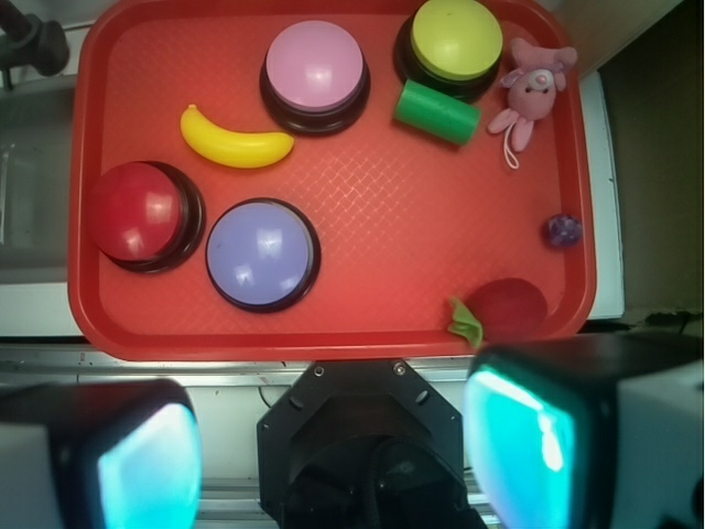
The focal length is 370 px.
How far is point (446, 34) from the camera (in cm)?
26.1
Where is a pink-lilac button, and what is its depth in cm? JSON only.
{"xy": [315, 67], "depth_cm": 26.1}
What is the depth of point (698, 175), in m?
0.224
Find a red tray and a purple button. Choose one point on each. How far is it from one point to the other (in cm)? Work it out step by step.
Red tray: at (375, 198), depth ≈ 28.9 cm
Purple button: at (262, 251), depth ≈ 24.7 cm
Gap in the image plane ≈ 9.2 cm
Depth gap = 28.9 - 24.7 = 4.2 cm
Distance = √(gap in the image plane² + depth gap²) = √(9.2² + 4.2²) = 10.1 cm
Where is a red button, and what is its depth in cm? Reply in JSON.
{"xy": [139, 213], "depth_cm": 25.0}
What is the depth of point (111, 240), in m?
0.249
